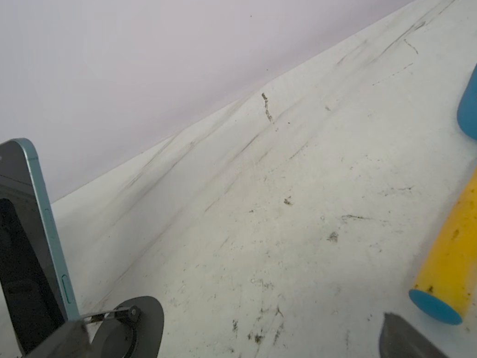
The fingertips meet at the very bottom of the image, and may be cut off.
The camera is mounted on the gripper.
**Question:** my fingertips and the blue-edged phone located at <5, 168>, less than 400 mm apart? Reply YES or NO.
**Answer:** YES

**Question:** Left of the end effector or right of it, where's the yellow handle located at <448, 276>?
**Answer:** right

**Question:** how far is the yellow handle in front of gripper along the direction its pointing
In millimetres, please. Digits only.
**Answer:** 57

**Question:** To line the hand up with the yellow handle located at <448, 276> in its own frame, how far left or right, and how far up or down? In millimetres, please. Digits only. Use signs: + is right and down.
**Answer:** [113, 36]

